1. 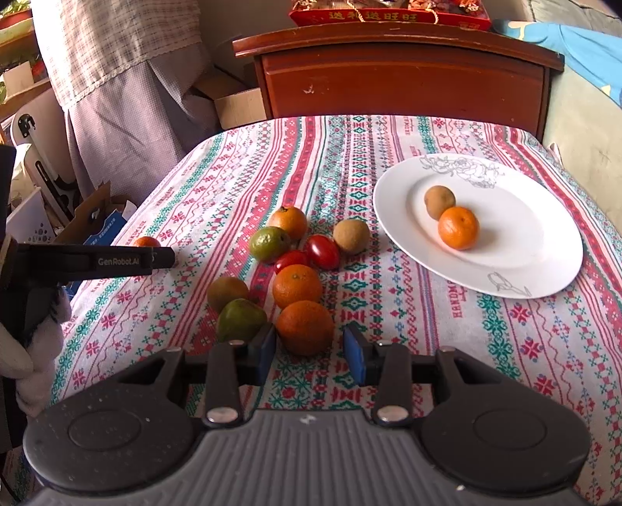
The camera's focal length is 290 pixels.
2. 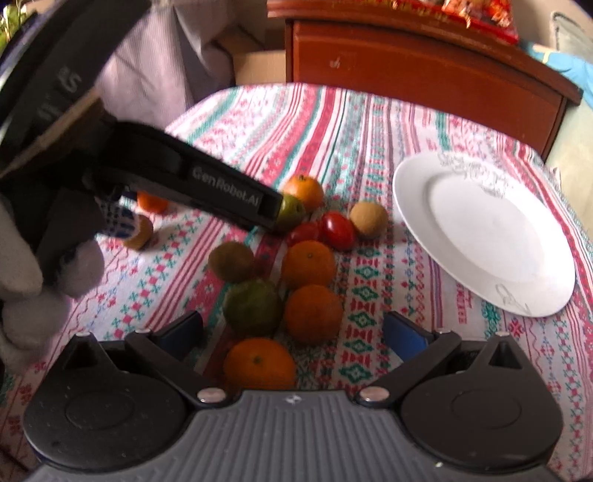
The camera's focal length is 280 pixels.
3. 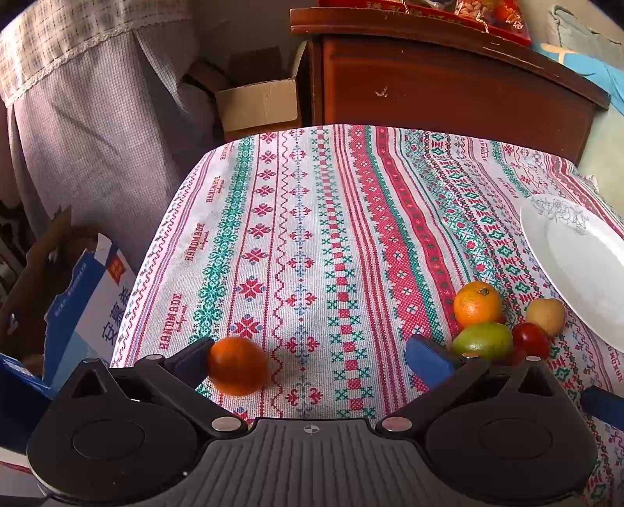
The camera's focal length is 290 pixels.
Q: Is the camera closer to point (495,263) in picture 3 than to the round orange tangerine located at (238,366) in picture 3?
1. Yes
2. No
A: 2
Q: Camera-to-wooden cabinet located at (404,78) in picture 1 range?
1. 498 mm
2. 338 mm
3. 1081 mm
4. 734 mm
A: 2
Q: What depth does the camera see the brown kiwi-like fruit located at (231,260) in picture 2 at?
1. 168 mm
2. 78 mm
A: 1
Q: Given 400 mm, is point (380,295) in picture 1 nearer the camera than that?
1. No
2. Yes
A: 2
